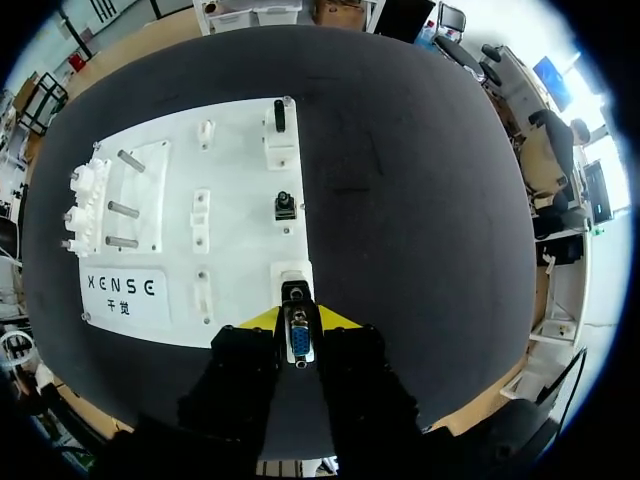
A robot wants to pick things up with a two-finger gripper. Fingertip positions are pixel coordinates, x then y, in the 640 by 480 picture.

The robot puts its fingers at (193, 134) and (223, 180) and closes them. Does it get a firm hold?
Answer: No

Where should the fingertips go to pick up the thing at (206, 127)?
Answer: [[191, 138], [221, 132]]

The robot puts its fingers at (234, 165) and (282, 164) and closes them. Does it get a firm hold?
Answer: No

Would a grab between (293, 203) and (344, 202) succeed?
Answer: No

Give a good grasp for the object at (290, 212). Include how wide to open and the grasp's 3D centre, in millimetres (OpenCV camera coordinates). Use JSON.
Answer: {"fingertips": [[262, 212], [308, 213]], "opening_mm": 39, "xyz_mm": [-19, -18, 178]}

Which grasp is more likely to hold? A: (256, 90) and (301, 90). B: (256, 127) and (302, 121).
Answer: B

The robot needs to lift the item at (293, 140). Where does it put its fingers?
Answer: [[254, 126], [304, 123]]

